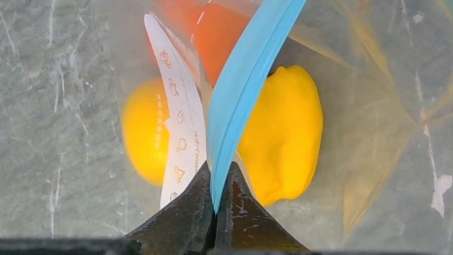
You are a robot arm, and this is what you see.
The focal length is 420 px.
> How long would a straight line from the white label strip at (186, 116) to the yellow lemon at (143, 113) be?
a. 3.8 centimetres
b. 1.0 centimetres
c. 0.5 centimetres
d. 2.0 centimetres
a
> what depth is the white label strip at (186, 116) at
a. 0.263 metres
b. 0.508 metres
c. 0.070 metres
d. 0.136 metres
a
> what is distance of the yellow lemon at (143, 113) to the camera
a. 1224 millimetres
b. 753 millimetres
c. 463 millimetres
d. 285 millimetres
d
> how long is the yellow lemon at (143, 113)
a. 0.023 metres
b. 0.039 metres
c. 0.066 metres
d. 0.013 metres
c
